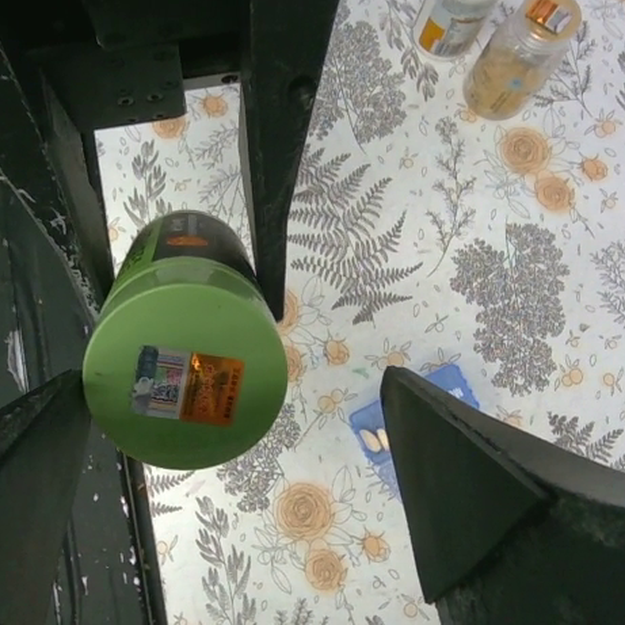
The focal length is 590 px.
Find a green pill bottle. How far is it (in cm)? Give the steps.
Location: (183, 366)
Opposite edges: (85, 383), (268, 308)
Span in the image = √((268 - 85)² + (383 - 308)²) = 198 px
Actual span ≈ 4.7 cm
Depth = focal length · actual span / span in the image = 590 · 4.7 / 198 = 14.0 cm
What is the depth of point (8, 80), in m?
0.136
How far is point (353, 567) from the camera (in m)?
0.411
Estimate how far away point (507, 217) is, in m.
0.454
